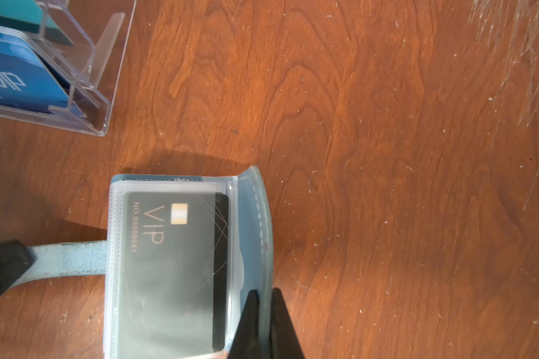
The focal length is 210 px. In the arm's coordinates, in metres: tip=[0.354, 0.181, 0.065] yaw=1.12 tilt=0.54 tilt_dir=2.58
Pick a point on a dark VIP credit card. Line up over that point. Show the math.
Dark VIP credit card: at (178, 258)
Where the gripper would land: (256, 263)
Gap right in the image: about -0.045 m
Gap up in the image: about 0.013 m
Image right, in the arm's axes = (cos(yaw), sin(yaw)) = (cos(1.12), sin(1.12)) = (0.436, 0.900)
Image up, in the arm's axes = (-sin(yaw), cos(yaw)) = (-0.900, 0.436)
Move = gap right * image right + gap up * image up = -0.045 * (0.436, 0.900) + 0.013 * (-0.900, 0.436) = (-0.031, -0.035) m
New position = tip + move = (0.354, 0.181) + (-0.031, -0.035) = (0.323, 0.146) m
Length of the move = sqrt((-0.031)^2 + (-0.035)^2) = 0.047 m
Lined up already (within 0.02 m)? 0.047 >= 0.02, so no
